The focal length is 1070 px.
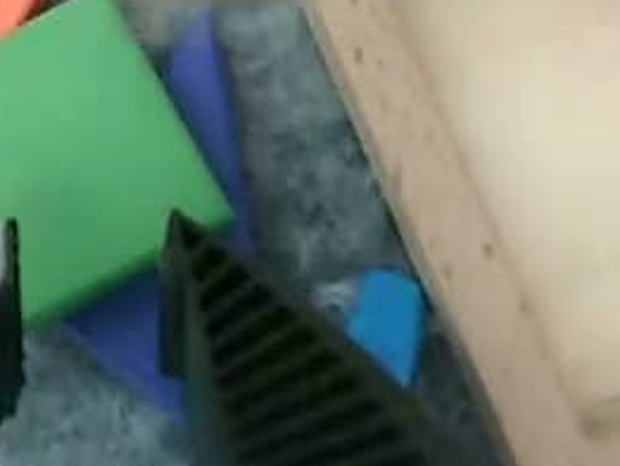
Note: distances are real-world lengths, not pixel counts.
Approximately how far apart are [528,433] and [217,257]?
0.05 m

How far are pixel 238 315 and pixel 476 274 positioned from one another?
0.04 meters

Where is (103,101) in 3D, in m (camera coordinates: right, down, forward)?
(-0.026, -0.017, 0.134)

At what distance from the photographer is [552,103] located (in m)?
0.16

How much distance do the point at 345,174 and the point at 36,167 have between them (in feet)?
0.15

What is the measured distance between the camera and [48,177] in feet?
0.44

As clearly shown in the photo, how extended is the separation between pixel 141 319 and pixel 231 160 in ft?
0.08

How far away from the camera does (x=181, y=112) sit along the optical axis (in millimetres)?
145

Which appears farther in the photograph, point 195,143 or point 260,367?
point 195,143

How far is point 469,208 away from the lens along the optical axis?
14.7 cm

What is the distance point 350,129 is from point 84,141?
0.04 m

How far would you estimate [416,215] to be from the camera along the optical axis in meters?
0.15

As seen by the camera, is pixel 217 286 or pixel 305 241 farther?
pixel 305 241

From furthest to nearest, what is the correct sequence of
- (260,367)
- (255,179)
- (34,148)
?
(255,179) > (34,148) > (260,367)

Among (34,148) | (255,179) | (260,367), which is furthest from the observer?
(255,179)

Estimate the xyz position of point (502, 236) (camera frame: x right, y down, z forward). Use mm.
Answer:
(26, 0, 153)

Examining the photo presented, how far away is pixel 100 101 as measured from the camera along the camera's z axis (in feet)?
0.44

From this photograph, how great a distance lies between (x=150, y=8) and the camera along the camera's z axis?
15.5cm

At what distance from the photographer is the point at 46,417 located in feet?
0.48

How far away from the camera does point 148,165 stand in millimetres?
134

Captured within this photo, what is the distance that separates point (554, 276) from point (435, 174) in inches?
0.85

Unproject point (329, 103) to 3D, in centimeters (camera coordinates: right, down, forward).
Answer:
(0.3, -1.9, 15.6)
